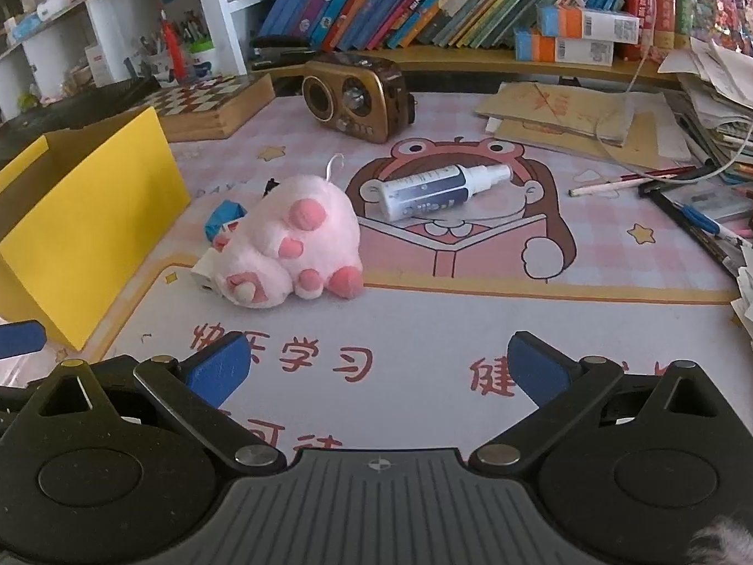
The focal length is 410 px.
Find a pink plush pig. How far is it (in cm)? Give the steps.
Pixel: (295, 242)
Edge pixels: (279, 184), (291, 291)
Span in pixels = √((291 − 279)² + (291 − 184)²) = 108 px
Real span ≈ 7.2 cm
Distance from the camera = focal length × real span ÷ span in pixels = 410 × 7.2 ÷ 108 = 27.3 cm
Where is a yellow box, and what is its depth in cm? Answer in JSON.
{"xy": [53, 237], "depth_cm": 24.8}
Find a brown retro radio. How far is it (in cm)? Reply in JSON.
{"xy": [359, 95], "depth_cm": 41.6}
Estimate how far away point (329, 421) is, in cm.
21.7
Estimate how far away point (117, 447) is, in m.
0.050
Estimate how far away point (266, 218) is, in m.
0.262
